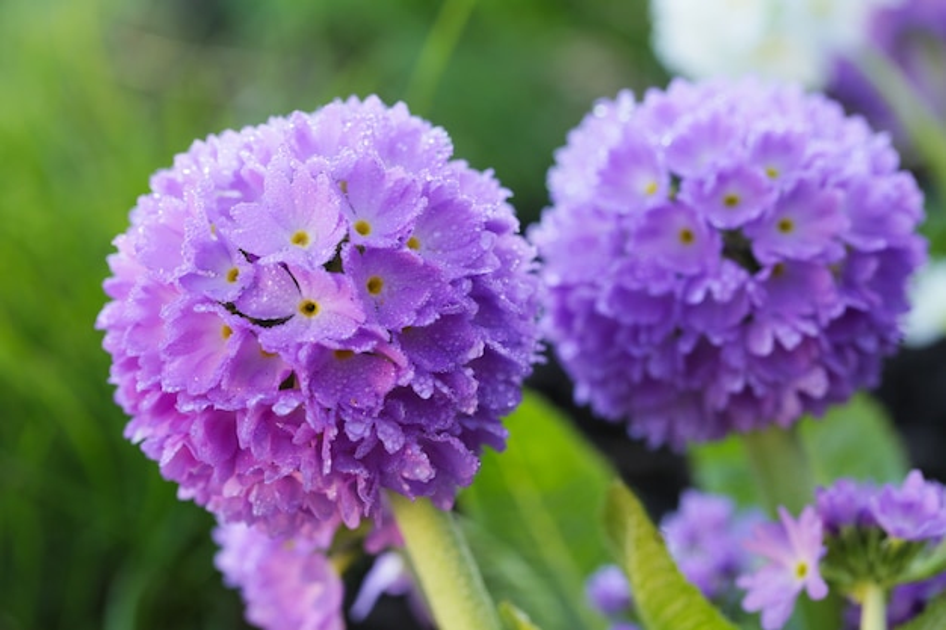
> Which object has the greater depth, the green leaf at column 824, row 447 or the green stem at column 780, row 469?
green leaf
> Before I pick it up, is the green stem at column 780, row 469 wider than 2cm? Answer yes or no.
no
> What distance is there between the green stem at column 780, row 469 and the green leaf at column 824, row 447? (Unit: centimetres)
7
